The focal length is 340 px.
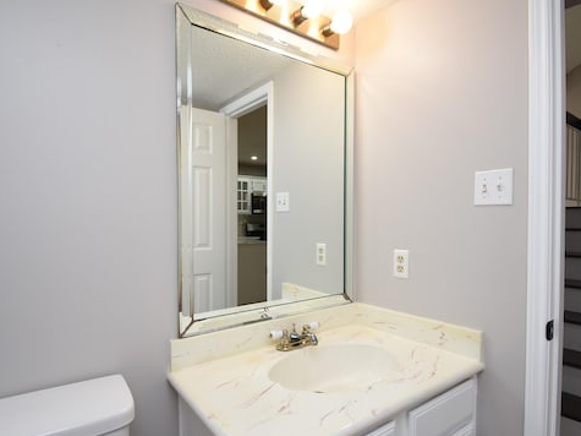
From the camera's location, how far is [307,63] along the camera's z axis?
1.47 metres

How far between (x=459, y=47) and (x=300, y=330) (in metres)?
1.21

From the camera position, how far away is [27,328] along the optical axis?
2.81 ft

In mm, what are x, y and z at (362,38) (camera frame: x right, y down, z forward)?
(325, -812, 1588)

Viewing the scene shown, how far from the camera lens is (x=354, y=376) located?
51.2 inches

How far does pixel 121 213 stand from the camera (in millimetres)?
1003

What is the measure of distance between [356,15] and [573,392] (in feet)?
7.75

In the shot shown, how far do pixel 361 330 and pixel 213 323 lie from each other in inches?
26.7

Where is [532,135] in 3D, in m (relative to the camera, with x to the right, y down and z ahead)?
(0.74, -0.25, 1.07)

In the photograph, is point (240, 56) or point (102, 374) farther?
point (240, 56)

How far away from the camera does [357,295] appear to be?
1588 millimetres

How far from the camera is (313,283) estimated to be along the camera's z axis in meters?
1.52

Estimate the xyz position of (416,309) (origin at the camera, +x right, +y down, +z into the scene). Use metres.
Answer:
(0.50, 0.37, 1.36)

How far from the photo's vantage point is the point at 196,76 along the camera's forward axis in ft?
3.82

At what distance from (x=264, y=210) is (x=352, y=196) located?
437 millimetres

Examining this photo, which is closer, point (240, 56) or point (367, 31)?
point (240, 56)

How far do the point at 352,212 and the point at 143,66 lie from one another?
101 cm

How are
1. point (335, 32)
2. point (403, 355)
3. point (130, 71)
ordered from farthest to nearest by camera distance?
point (335, 32) > point (403, 355) > point (130, 71)

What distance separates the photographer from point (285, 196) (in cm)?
148

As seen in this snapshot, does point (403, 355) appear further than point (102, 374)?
Yes

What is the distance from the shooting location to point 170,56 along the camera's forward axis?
1103mm

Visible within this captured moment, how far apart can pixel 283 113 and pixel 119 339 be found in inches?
41.9

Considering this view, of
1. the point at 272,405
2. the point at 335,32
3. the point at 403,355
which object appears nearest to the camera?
the point at 272,405
